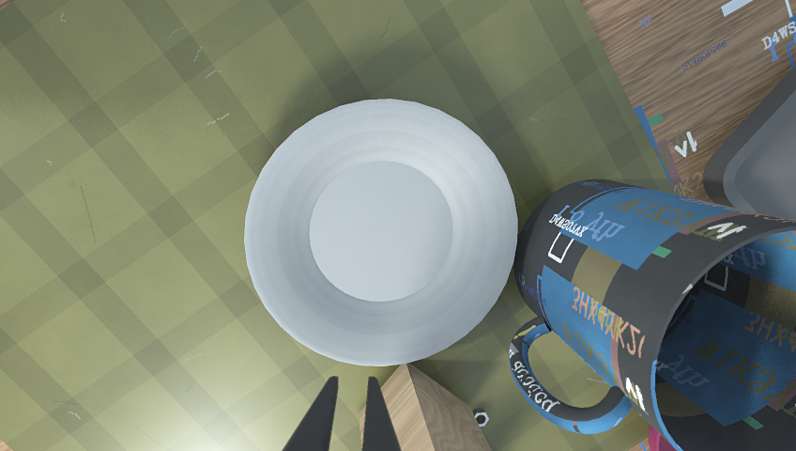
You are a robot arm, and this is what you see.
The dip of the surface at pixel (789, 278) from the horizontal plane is 90°.
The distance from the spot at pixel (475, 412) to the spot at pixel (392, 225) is 132 mm.
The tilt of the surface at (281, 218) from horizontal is 30°.
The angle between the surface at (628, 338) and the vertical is 0°.
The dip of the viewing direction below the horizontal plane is 75°.
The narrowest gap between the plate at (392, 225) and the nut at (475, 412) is 60 mm.
